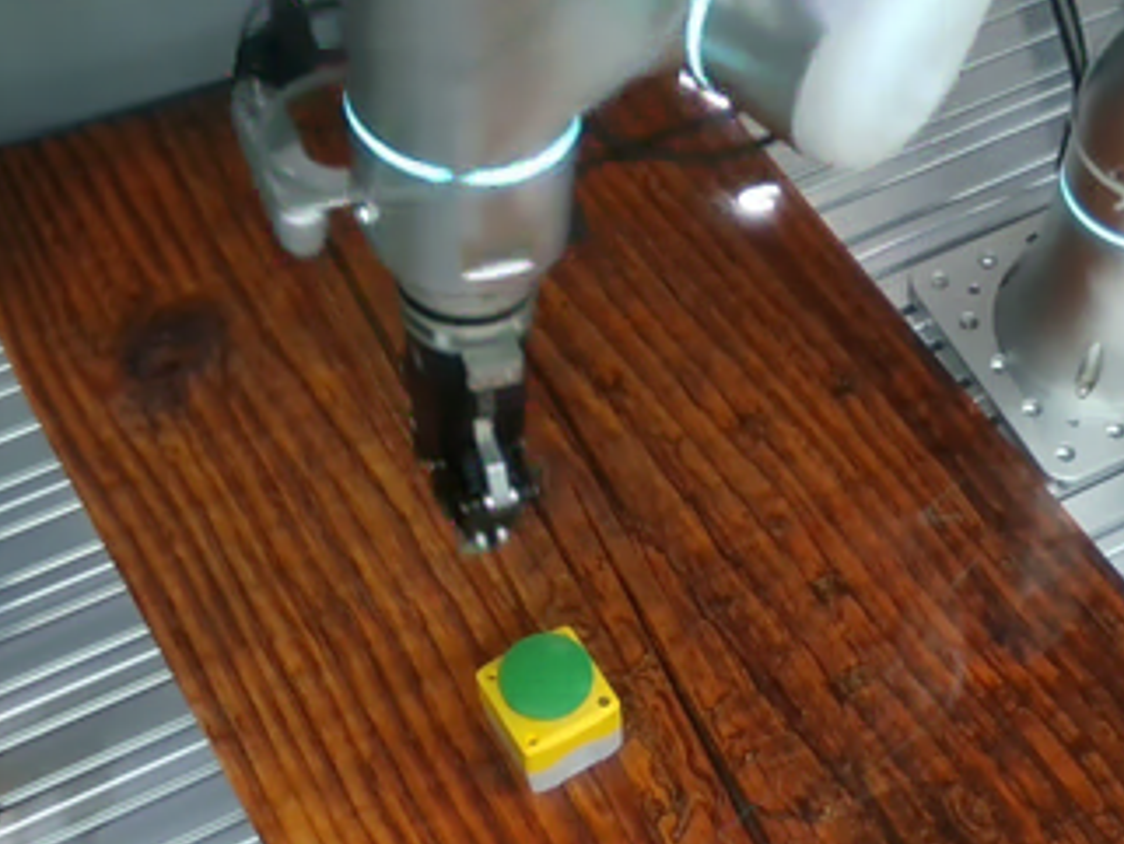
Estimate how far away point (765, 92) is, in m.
0.657
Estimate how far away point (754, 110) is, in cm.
67.4
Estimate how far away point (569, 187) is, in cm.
72.5
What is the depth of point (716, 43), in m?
0.659
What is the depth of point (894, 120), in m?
0.663
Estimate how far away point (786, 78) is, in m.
0.645
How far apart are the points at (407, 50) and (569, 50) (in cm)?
6.5
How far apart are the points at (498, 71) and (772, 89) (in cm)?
10.9
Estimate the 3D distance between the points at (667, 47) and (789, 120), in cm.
6.3
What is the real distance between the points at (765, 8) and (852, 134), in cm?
6.0
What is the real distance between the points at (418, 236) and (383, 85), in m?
0.078
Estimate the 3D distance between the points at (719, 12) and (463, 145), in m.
0.117
